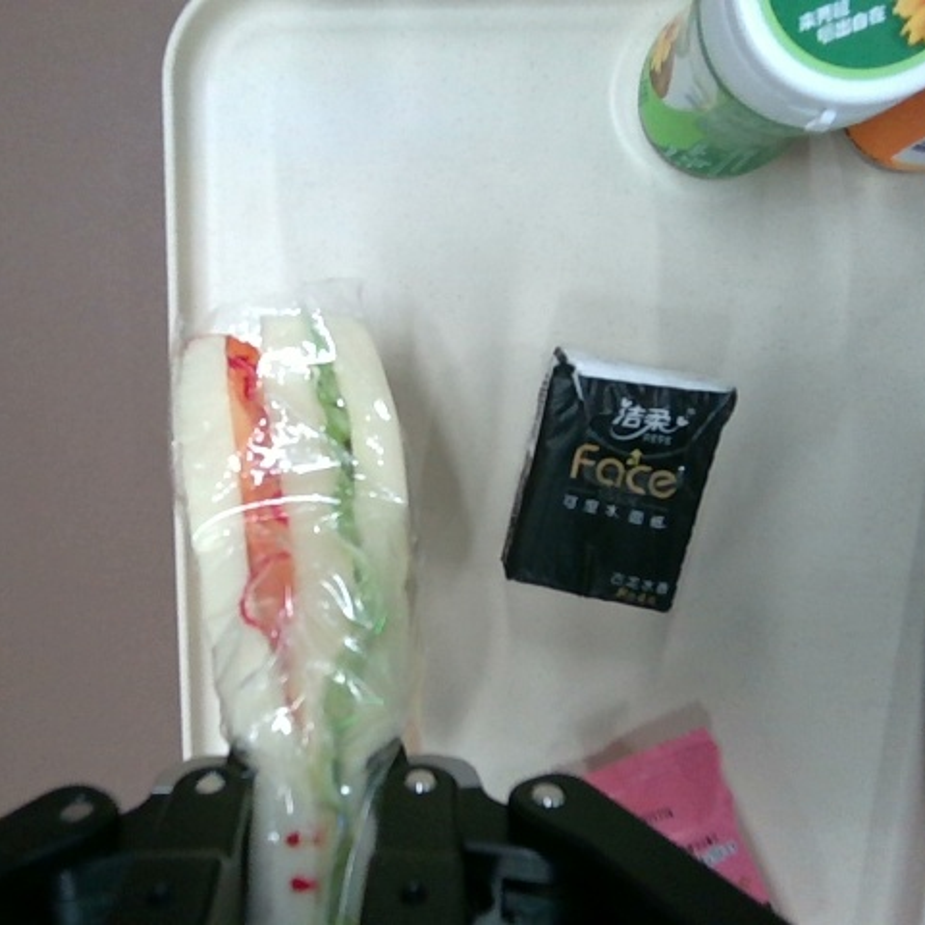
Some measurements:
If the photo were rotated a quarter turn clockwise, would the sandwich end up nearer the top or bottom?
Answer:
Top
Would it be wrong to deny that the sandwich is to the right of the black tissue pack, from the camera's perspective?
Answer:
No
In a depth visualization where nearer surfaces are drawn brighter, which would appear brighter, the green-lidded cup or the black tissue pack?
Answer:
The green-lidded cup
Sweeping upward from the bottom border of the picture, would the sandwich be reached before the green-lidded cup?
Answer:
Yes
